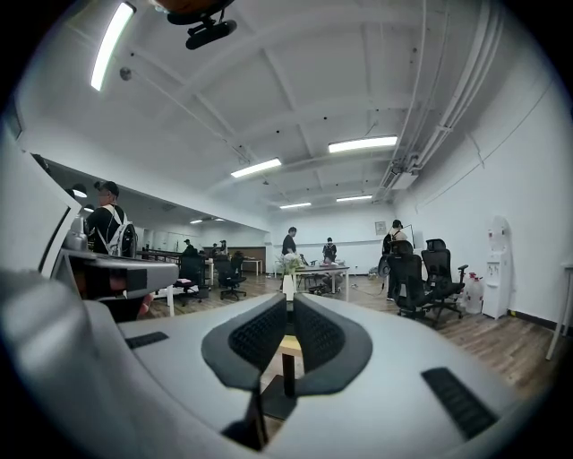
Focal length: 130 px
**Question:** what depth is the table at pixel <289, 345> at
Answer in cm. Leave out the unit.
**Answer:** 42.6

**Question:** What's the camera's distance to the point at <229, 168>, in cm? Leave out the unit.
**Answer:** 363.0

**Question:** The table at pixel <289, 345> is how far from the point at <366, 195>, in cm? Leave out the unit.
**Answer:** 473.0

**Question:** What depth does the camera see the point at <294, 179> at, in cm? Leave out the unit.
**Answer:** 431.6

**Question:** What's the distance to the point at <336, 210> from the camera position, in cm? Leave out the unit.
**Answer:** 571.2

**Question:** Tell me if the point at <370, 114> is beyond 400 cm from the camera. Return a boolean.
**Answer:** False

